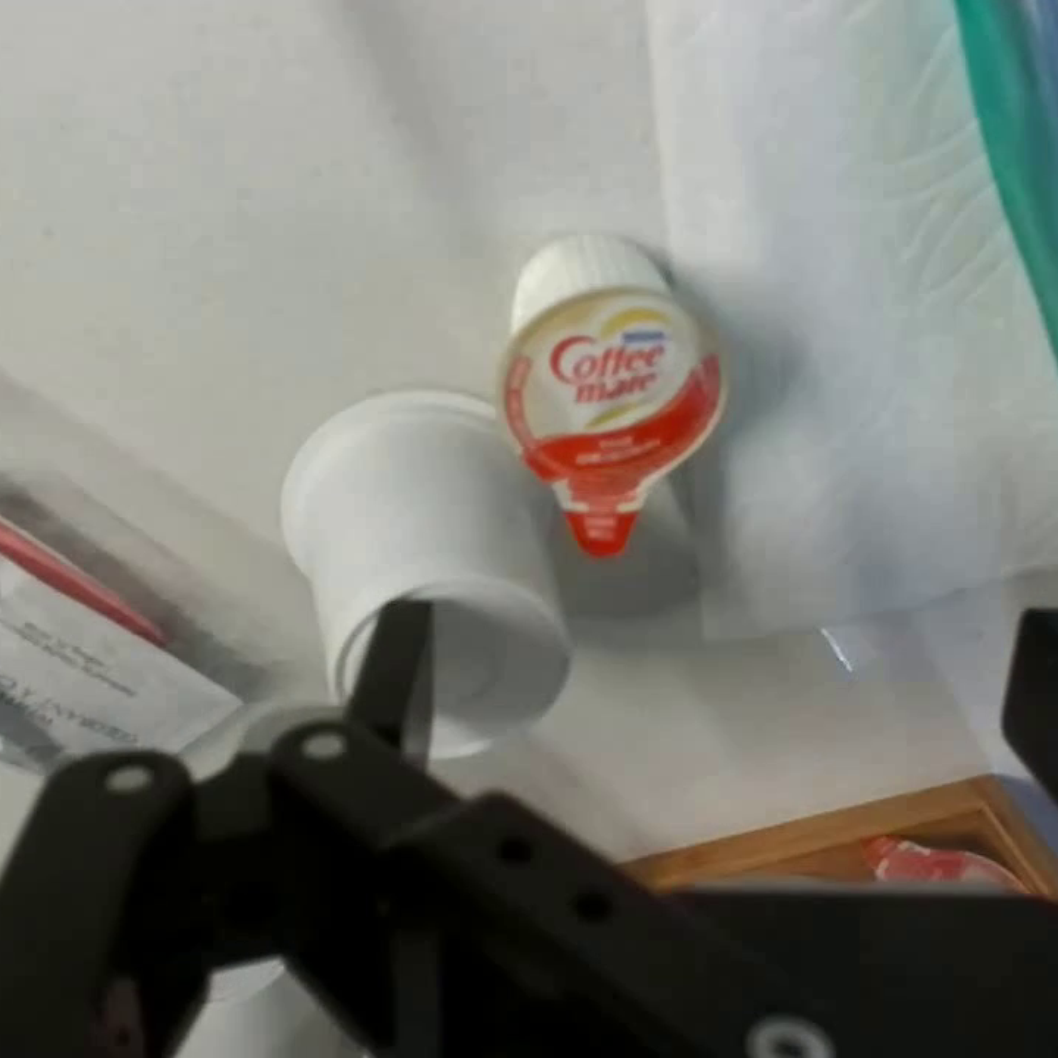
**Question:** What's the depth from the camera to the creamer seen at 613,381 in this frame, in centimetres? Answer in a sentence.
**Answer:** Looking through the camera, the creamer seen at 613,381 is about 15.8 centimetres away.

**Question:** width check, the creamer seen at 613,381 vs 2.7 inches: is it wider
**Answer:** No.

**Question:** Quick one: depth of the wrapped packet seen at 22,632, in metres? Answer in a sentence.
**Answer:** In this image, the depth of the wrapped packet seen at 22,632 is roughly 0.188 metres.

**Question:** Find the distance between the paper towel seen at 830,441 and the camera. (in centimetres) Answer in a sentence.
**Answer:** From where the picture was taken, the paper towel seen at 830,441 is about 20.4 centimetres away.

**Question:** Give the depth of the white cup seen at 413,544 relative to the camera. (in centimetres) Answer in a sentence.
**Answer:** The white cup seen at 413,544 appears at a camera distance of 15.8 centimetres.

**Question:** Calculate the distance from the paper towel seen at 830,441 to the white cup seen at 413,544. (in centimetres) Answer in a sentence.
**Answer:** The paper towel seen at 830,441 and the white cup seen at 413,544 are 9.0 centimetres apart.

